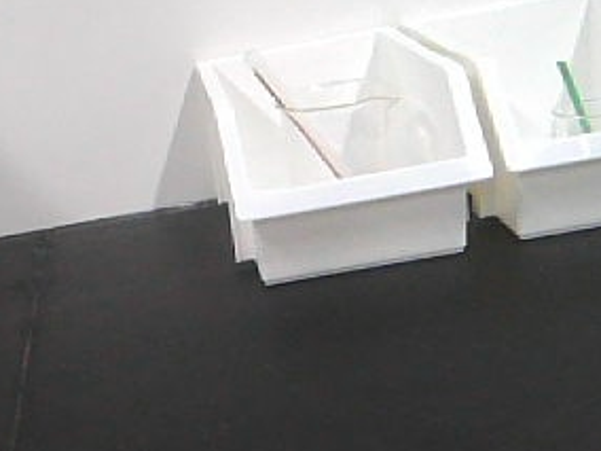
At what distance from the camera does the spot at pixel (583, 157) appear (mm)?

655

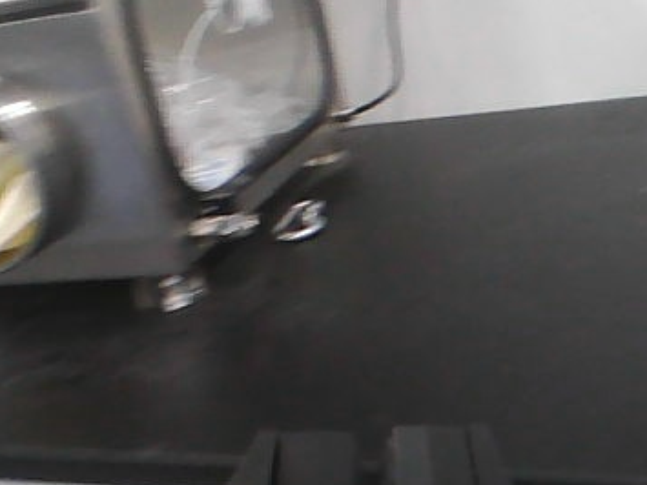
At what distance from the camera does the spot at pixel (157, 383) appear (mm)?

601

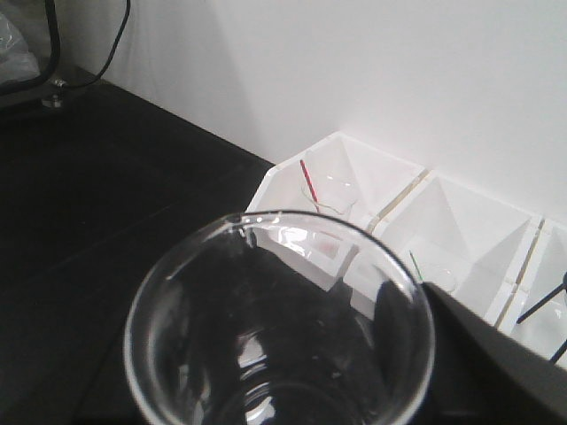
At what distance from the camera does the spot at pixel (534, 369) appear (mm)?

76

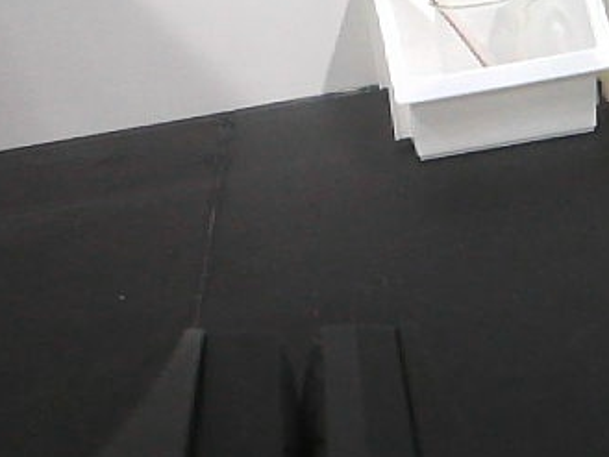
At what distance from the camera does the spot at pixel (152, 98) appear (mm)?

860

